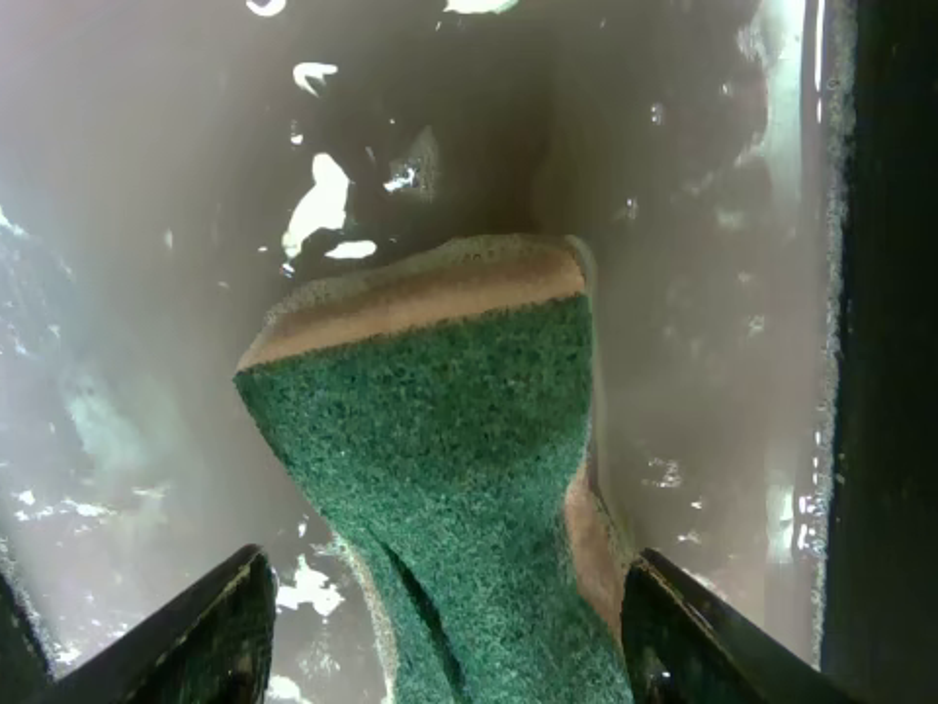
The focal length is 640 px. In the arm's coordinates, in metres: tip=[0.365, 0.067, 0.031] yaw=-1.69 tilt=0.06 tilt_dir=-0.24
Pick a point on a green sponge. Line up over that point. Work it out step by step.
Green sponge: pixel (434, 409)
Where the gripper would land: (444, 582)
Gap right in the picture ≈ -0.001 m
Gap up in the picture ≈ 0.028 m
Picture right, in the arm's axes = (cos(yaw), sin(yaw)) = (cos(-1.69), sin(-1.69)) = (-0.119, -0.993)
Picture up, in the arm's axes = (-sin(yaw), cos(yaw)) = (0.993, -0.119)
Move = gap right · picture right + gap up · picture up = -0.001 · (-0.119, -0.993) + 0.028 · (0.993, -0.119) = (0.028, -0.002) m
New position = tip + move = (0.365, 0.067) + (0.028, -0.002) = (0.393, 0.065) m
Length of the move = √(0.028² + (-0.002)²) = 0.028 m
Lined up to begin with (within 0.02 m)? 0.028 ≥ 0.02, so no
